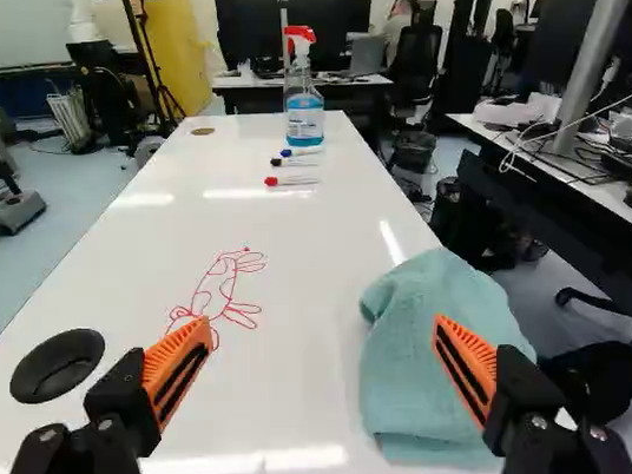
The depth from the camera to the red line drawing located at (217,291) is 37 cm.
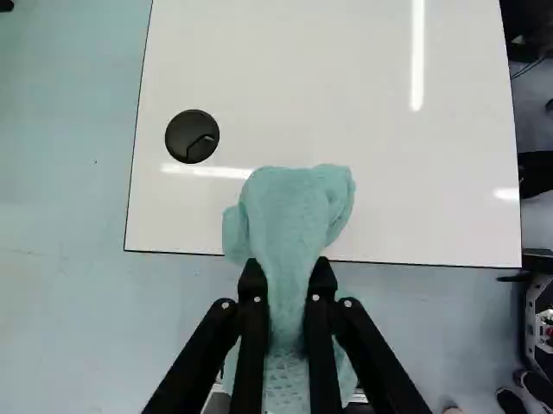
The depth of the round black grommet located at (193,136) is 33 cm.
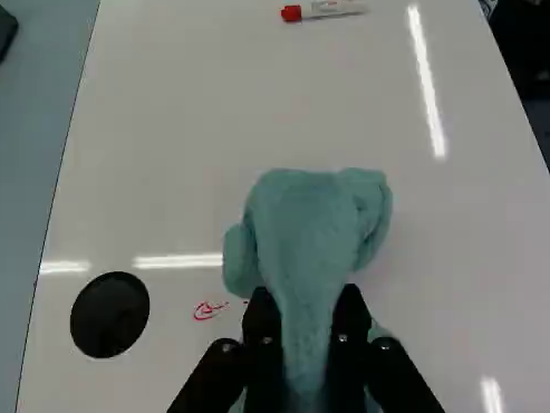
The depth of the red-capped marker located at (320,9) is 41 cm.
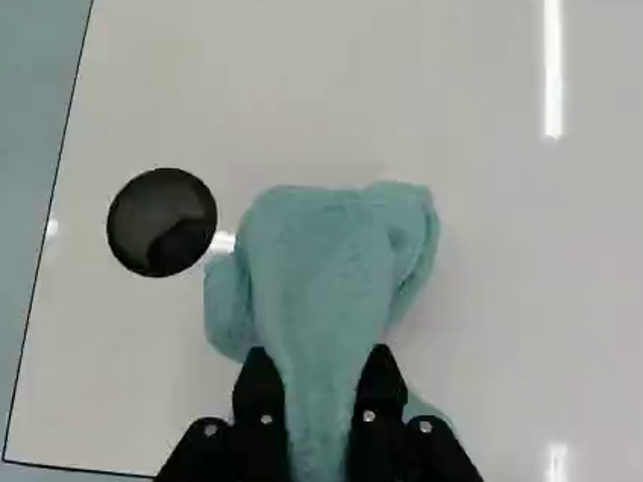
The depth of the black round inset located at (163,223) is 28 cm.
